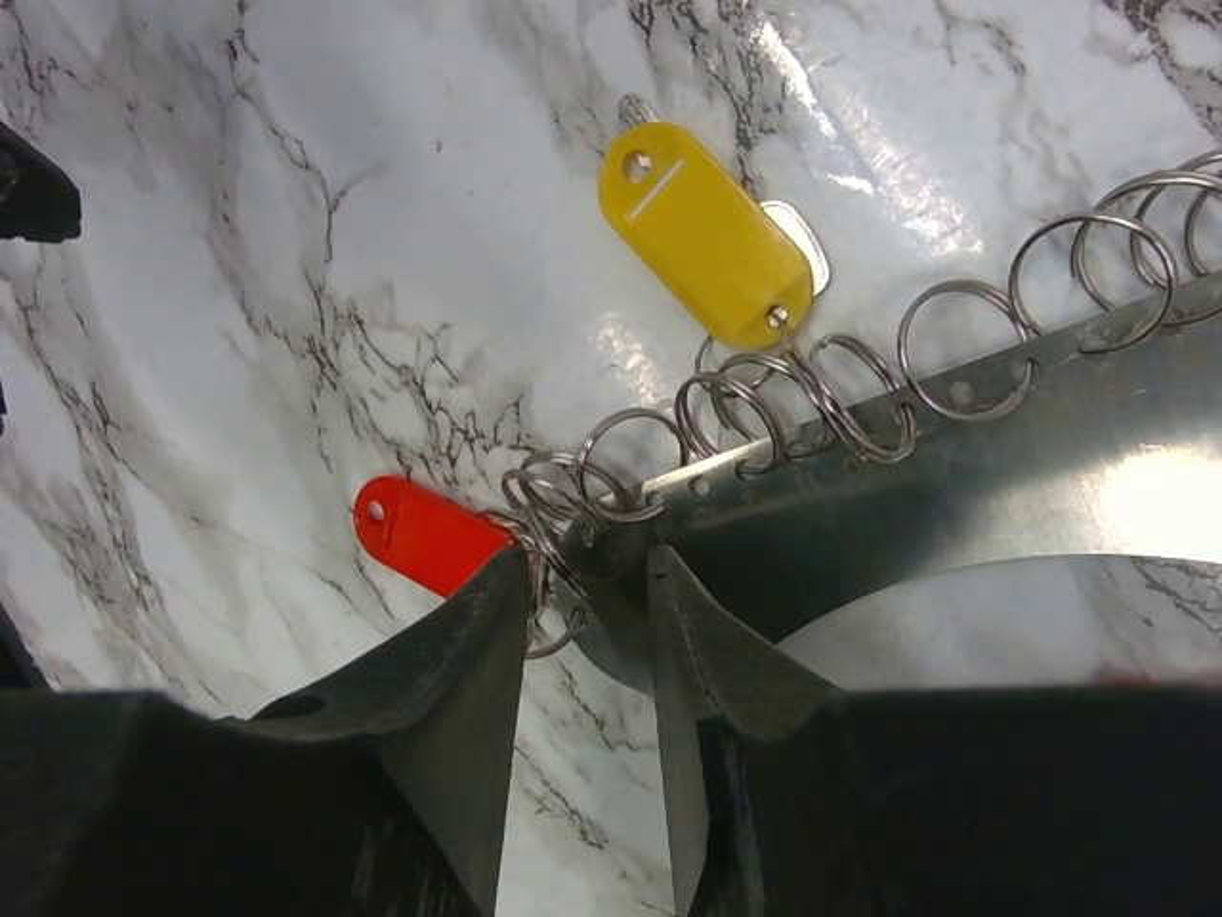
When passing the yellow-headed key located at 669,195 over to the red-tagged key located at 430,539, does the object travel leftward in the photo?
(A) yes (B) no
A
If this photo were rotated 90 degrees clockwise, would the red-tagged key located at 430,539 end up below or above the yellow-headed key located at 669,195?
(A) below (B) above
B
